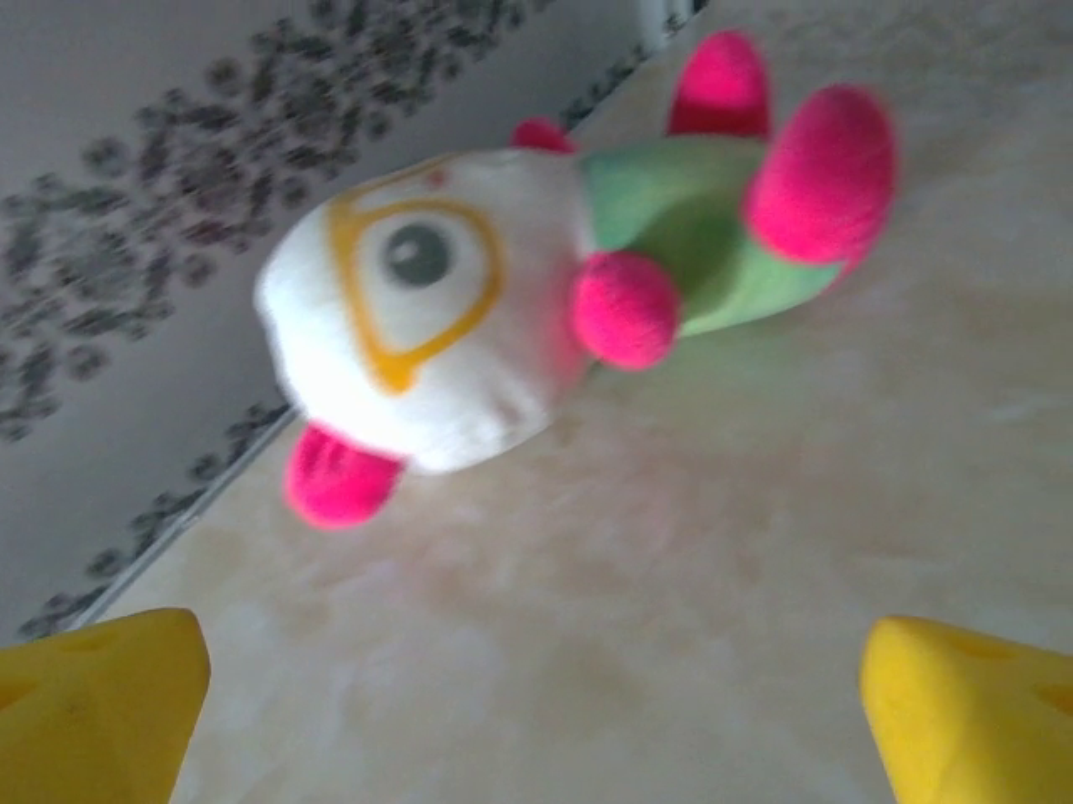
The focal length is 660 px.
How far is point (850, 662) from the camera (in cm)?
15.9
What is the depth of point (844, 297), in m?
0.232
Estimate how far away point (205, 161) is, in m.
0.273
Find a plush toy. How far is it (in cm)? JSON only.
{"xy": [438, 305], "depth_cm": 17.5}
